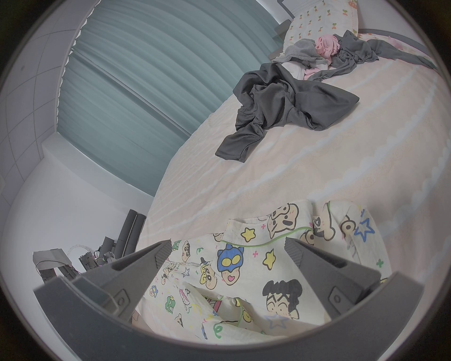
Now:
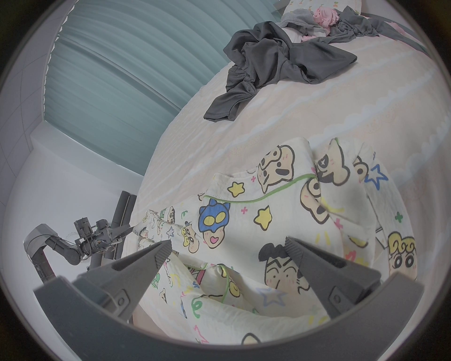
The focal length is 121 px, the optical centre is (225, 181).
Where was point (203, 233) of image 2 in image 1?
[221, 272]
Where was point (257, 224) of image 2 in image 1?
[265, 265]
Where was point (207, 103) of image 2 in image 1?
[217, 136]
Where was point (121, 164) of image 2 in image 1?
[130, 183]
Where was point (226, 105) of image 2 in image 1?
[236, 145]
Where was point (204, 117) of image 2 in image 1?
[216, 154]
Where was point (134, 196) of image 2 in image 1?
[143, 216]
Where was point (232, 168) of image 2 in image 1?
[244, 213]
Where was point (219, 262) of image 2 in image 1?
[235, 296]
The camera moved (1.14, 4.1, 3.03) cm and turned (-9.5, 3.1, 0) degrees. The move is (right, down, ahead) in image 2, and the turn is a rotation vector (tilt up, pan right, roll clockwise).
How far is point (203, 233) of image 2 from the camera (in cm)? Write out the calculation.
In image 1: (221, 272)
Lens distortion: too large to triangulate
Depth ≈ 13.6 cm
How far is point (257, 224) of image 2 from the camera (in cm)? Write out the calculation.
In image 1: (265, 265)
Lens distortion: too large to triangulate
Depth ≈ 11.2 cm
